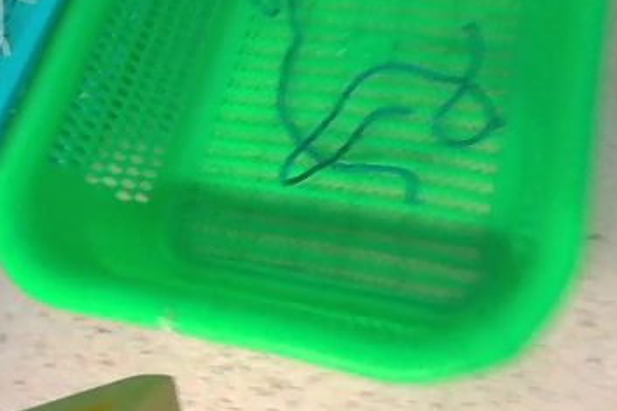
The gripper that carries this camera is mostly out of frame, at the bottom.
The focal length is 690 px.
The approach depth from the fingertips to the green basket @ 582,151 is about 17.1 cm.
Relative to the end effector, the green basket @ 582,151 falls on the right.
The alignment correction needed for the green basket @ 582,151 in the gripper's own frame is 7.1 cm right and 4.4 cm down.
